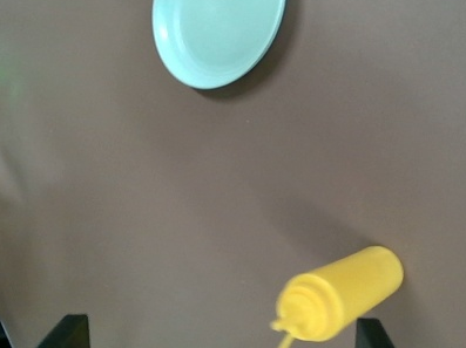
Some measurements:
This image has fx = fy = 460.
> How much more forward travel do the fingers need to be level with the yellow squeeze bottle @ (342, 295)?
About 5.9 in, forward only.
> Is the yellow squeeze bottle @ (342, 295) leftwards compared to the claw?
nope
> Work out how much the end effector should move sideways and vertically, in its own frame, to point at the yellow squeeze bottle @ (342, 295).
Move 2.8 in right and 2.0 in down.
